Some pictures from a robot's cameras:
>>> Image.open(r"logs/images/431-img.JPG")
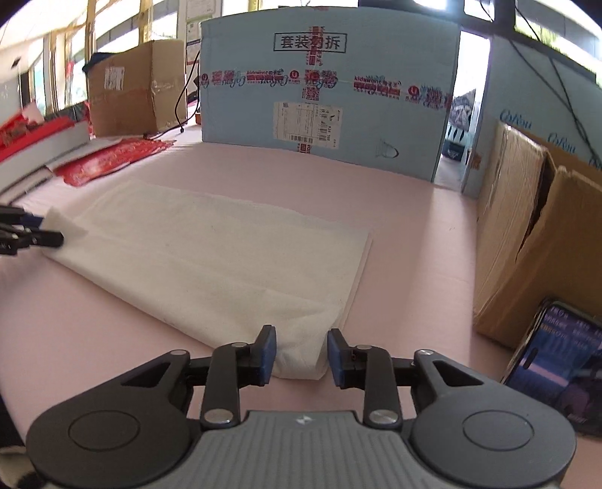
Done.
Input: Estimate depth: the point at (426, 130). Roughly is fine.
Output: ~0.37 metres
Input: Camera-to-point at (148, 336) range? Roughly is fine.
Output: ~0.16 metres
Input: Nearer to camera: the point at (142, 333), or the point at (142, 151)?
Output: The point at (142, 333)
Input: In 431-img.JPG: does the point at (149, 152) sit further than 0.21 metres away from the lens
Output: Yes
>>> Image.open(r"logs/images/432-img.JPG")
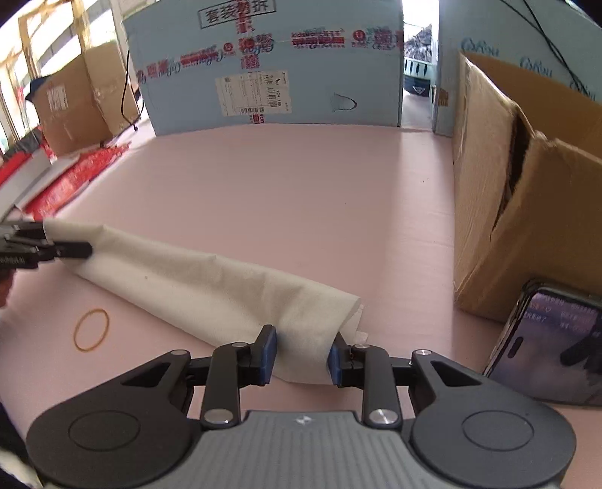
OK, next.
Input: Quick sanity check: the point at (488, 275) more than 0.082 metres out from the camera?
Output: Yes
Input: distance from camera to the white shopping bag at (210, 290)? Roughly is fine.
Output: ~0.19 metres
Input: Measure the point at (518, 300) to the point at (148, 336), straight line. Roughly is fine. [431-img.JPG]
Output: ~0.24 metres
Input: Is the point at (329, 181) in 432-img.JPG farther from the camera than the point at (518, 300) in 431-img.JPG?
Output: Yes
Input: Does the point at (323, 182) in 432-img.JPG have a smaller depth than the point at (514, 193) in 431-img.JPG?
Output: No
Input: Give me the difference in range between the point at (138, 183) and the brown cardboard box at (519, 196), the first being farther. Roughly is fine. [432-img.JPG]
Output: ~0.26 metres
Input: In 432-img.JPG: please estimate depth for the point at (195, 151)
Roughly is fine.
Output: ~0.39 metres
